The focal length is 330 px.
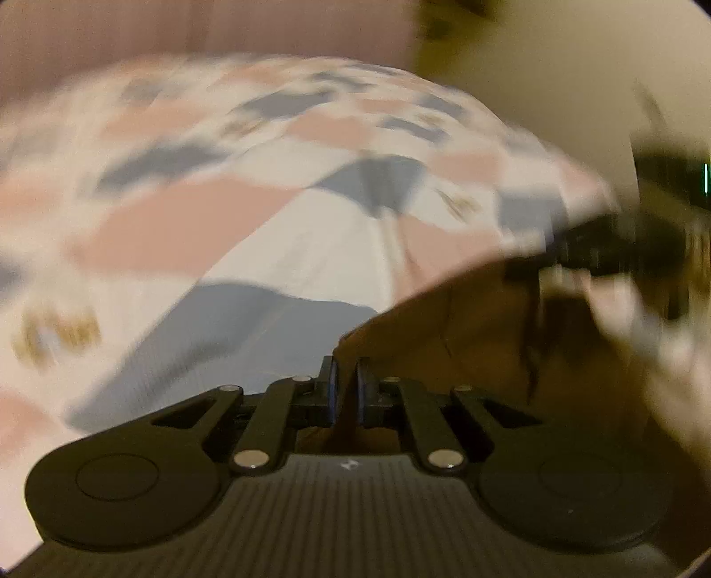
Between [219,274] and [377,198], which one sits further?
[377,198]

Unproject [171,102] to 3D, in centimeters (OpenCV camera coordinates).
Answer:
(-28.8, -29.2, 41.0)

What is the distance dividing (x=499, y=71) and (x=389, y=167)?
67.68 inches

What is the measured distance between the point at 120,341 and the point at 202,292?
0.066 metres

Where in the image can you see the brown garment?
(467, 329)

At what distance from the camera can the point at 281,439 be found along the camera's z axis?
0.223ft

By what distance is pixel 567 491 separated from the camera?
0.144 ft

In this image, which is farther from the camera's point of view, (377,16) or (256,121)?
(377,16)

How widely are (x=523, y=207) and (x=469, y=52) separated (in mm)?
1765

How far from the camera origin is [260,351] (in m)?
0.189

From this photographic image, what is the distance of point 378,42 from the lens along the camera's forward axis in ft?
4.470

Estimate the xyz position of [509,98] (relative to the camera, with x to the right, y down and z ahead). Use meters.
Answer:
(0.899, -1.059, 1.500)

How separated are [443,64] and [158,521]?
2298 mm

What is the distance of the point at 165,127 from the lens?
35.7 centimetres

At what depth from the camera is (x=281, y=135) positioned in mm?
383

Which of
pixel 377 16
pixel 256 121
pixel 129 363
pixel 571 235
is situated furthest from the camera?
pixel 377 16

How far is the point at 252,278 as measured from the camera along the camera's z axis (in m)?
0.218

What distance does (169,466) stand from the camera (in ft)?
0.175
